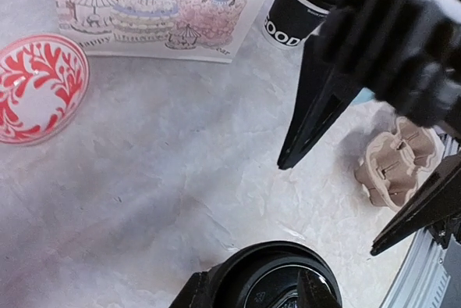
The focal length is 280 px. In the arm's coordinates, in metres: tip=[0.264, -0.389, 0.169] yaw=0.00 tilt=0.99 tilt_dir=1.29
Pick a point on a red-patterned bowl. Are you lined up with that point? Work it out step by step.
Red-patterned bowl: at (44, 67)
Where the gripper would land if lowered vertically: (220, 281)
Gap right in the picture ≈ -0.172 m
Gap up in the picture ≈ 0.175 m
Picture right, in the arm's axes = (cos(yaw), sin(yaw)) = (cos(0.00), sin(0.00)) = (1.000, 0.000)
Picture up, in the arm's axes = (-sin(yaw), cos(yaw)) = (0.000, 1.000)
Move = gap right × picture right + gap up × picture up = -0.172 × (1.000, 0.000) + 0.175 × (0.000, 1.000) = (-0.172, 0.175) m
New position = tip + move = (0.264, -0.389) + (-0.172, 0.175) = (0.092, -0.214) m
Length of the move = √((-0.172)² + 0.175²) = 0.245 m
Lined up (within 0.02 m)? 0.245 ≥ 0.02, so no
